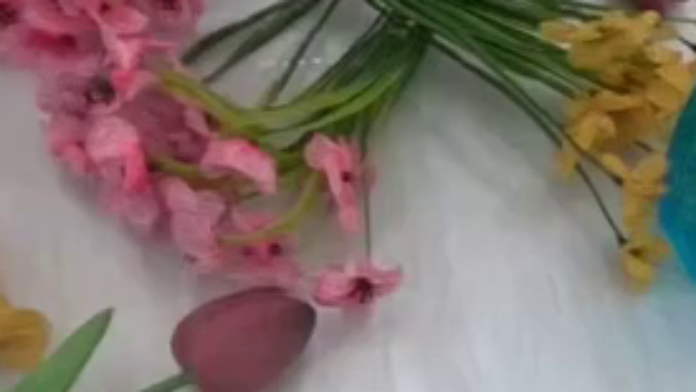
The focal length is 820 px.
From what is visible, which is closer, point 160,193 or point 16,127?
point 160,193

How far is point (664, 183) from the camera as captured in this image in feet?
1.03

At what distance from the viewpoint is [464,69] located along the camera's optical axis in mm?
371

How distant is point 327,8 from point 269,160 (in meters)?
0.12

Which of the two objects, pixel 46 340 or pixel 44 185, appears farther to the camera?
pixel 44 185

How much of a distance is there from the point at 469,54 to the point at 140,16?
0.447 feet

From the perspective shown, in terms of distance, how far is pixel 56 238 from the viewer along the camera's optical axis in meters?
0.32

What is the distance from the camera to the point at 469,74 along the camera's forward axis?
370mm

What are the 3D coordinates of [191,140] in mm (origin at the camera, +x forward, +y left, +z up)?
(297, 52, 18)

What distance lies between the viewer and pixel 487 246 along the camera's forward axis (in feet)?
1.06

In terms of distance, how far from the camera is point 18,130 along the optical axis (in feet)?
1.12

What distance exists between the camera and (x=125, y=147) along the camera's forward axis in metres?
0.29

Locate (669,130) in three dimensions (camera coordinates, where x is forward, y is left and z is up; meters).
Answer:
(0.315, -0.128, 0.027)

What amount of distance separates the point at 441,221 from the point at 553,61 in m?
0.08

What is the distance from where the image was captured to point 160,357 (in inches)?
11.49

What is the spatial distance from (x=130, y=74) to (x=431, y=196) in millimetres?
120

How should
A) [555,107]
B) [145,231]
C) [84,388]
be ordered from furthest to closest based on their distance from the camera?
[555,107] > [145,231] > [84,388]

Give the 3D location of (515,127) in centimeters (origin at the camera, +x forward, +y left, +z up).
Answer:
(35.6, -7.4, 3.0)

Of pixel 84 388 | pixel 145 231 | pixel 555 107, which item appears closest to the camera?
pixel 84 388

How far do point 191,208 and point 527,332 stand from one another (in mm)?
130

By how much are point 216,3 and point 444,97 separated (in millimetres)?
107

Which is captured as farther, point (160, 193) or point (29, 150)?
point (29, 150)

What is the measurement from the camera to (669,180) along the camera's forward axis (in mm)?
309
